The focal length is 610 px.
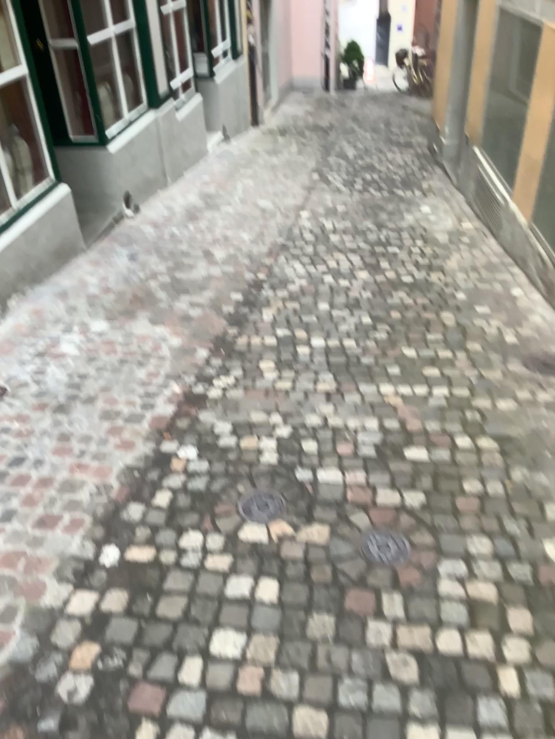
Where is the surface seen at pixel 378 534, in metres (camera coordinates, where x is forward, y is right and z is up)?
(2.20, 0.37, -0.62)

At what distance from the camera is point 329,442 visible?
269 centimetres

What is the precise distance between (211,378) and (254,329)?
627 millimetres

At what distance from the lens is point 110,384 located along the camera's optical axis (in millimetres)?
3111

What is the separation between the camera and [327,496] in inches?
95.4

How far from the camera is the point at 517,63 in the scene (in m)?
4.55

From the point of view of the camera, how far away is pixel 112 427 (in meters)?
2.79

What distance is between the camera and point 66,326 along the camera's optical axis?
3623mm

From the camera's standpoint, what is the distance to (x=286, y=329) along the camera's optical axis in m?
3.69

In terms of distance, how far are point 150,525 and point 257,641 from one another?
667 millimetres

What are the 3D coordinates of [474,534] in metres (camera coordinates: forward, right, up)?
(2.19, 0.71, -0.62)

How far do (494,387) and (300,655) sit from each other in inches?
72.7

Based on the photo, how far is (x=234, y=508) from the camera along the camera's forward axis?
2354 mm

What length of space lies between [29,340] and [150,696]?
230cm

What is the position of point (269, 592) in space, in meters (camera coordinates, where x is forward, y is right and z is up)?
(1.97, -0.02, -0.74)

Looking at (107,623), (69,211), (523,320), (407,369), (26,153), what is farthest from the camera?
(69,211)

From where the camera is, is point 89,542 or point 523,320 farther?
point 523,320

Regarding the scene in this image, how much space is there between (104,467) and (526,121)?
3.69 metres

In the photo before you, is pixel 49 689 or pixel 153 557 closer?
pixel 49 689

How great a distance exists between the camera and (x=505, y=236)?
473 centimetres

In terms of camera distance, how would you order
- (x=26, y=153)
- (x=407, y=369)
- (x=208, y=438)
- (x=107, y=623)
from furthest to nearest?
(x=26, y=153) → (x=407, y=369) → (x=208, y=438) → (x=107, y=623)

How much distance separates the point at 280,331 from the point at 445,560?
1863 millimetres

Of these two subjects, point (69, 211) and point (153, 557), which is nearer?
point (153, 557)
